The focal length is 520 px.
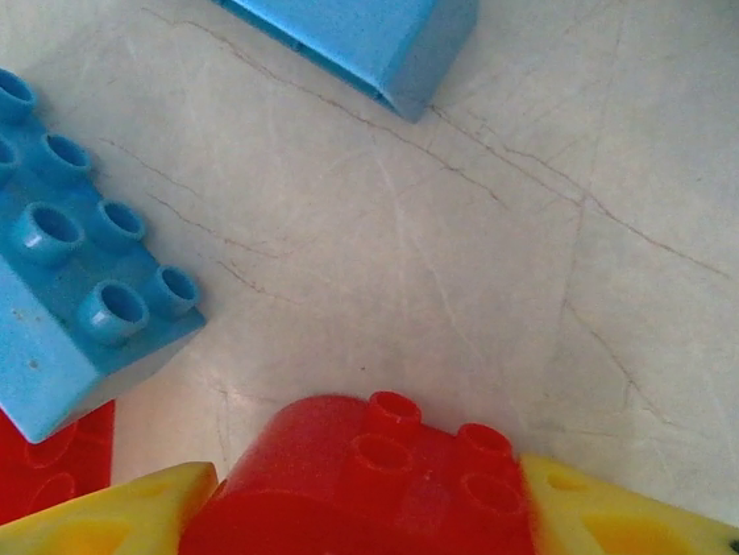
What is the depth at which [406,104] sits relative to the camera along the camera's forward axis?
0.237 ft

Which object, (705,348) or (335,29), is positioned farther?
(705,348)

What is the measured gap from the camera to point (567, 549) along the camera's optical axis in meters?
0.06

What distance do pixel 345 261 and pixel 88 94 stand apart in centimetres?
6.0

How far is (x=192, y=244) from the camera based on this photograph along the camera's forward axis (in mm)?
100

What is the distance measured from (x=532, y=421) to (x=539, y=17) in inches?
2.62

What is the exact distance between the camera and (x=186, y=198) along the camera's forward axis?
98 mm

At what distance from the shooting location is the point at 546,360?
90mm

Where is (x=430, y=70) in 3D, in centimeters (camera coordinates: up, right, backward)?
(2.9, 0.8, -7.3)

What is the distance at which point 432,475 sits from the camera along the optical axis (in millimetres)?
80

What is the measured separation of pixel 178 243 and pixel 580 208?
0.07 meters

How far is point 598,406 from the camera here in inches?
3.54

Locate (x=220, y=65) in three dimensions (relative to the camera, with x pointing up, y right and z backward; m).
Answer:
(0.038, -0.027, -0.093)

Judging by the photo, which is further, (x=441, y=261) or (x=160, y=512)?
(x=441, y=261)

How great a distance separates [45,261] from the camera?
0.08 metres

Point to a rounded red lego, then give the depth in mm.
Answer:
(372, 484), 70 mm

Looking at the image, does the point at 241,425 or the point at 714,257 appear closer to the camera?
the point at 714,257
